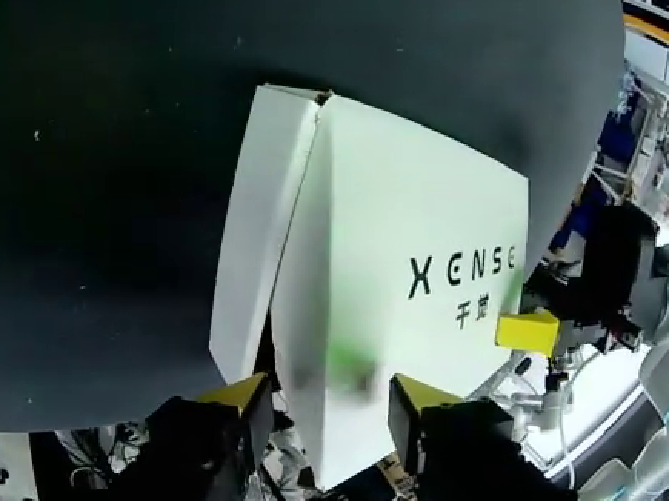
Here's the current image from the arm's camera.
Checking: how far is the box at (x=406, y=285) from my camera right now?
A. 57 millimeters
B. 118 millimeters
B. 118 millimeters
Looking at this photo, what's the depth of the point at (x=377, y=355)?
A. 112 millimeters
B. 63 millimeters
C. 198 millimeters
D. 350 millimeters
A. 112 millimeters
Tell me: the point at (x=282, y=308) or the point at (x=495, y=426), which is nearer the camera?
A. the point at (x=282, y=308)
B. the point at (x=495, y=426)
B. the point at (x=495, y=426)
